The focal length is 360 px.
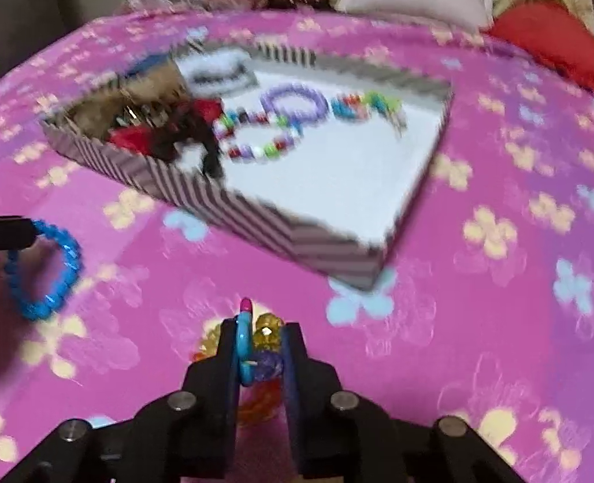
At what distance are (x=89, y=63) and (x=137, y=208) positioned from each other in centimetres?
49.0

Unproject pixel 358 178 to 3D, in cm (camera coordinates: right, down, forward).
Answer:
(4.3, -4.3, 24.1)

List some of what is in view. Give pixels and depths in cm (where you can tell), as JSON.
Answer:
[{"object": "purple bracelet", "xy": [292, 106]}, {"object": "pink flowered cloth", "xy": [531, 308], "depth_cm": 16.7}, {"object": "striped box", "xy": [271, 227], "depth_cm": 17.9}, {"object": "multicoloured bracelet", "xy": [268, 327]}]

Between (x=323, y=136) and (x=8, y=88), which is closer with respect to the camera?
(x=323, y=136)

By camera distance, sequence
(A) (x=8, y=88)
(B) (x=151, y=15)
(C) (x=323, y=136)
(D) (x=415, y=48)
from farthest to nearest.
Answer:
(B) (x=151, y=15) → (A) (x=8, y=88) → (D) (x=415, y=48) → (C) (x=323, y=136)

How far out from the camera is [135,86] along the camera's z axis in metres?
0.272

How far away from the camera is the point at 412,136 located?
10.96 inches

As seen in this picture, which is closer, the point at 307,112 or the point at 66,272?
the point at 66,272

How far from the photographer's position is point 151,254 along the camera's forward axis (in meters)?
0.198

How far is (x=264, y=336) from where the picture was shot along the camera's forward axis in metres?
0.121

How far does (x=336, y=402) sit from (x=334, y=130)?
0.245 meters

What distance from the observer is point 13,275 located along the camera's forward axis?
0.177 m

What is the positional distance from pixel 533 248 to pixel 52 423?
11.67 inches

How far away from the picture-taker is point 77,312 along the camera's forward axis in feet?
0.553

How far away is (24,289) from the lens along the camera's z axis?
17.8cm

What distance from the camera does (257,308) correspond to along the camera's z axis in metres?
0.174

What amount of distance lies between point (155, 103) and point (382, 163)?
0.209 m

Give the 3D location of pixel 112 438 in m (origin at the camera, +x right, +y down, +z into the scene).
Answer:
(-0.041, 0.046, 0.064)
